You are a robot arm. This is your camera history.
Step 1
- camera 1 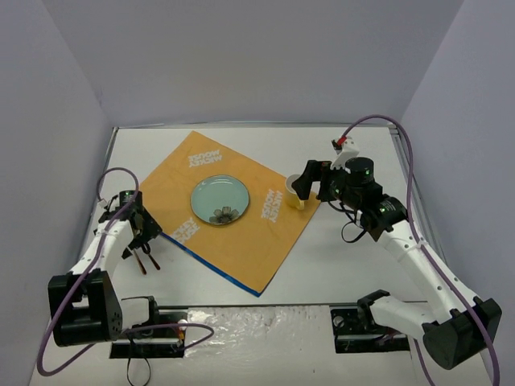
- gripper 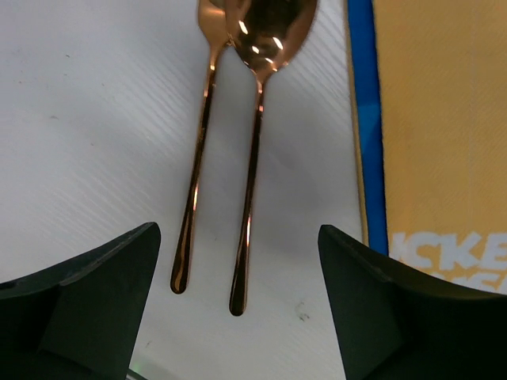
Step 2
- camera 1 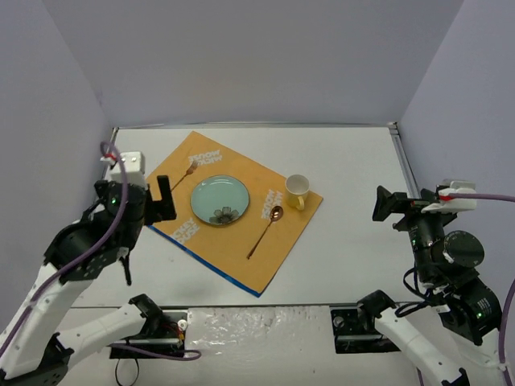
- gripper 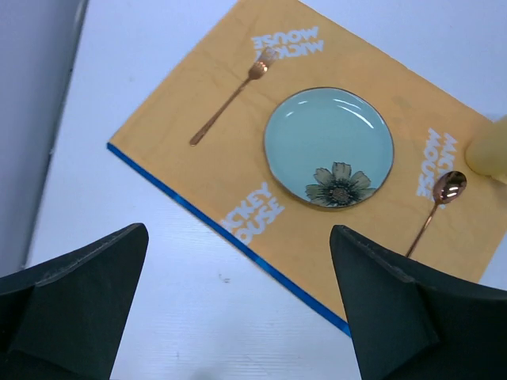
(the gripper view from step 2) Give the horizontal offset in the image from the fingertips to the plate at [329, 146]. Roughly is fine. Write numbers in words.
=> Five inches right.
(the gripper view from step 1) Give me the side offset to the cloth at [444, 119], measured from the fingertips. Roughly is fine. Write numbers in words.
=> Four inches right.
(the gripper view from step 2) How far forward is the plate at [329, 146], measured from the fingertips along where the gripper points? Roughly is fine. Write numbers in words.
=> Eleven inches.
